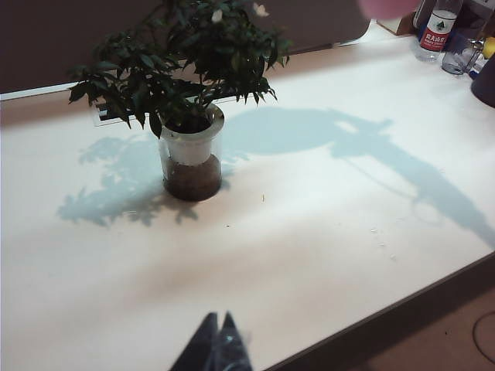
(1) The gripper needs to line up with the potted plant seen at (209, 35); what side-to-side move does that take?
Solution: About 0.049 m left, I think.
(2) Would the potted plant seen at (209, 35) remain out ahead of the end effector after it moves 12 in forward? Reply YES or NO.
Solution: YES
